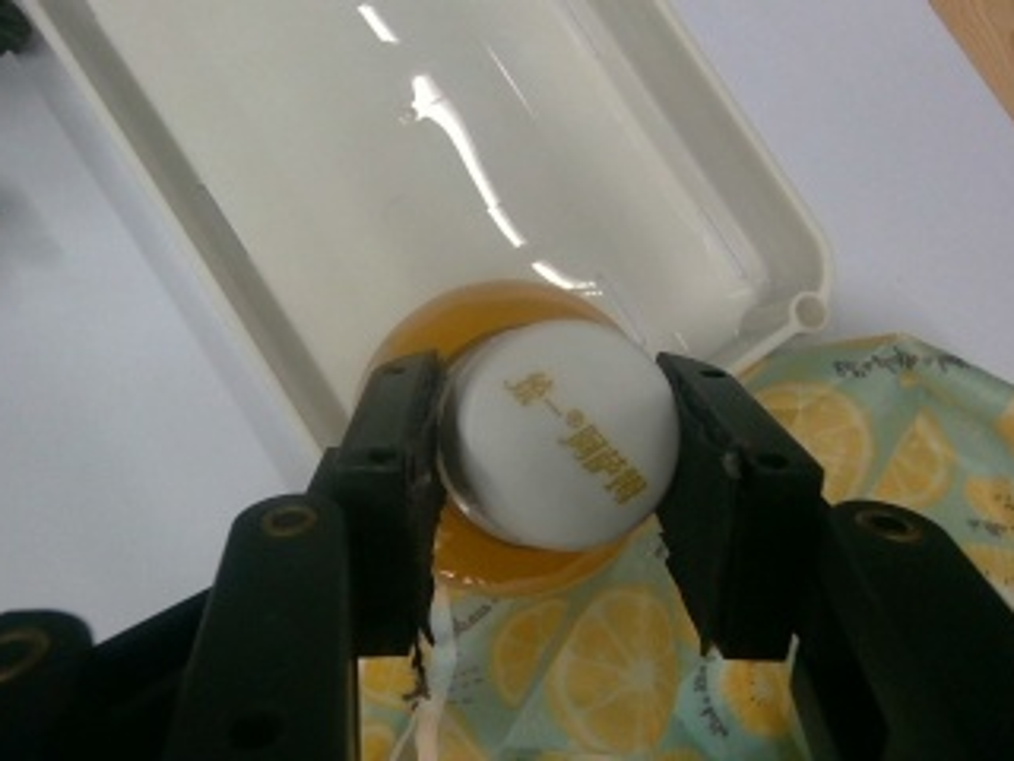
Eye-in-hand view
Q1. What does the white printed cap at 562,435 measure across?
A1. 3 centimeters wide.

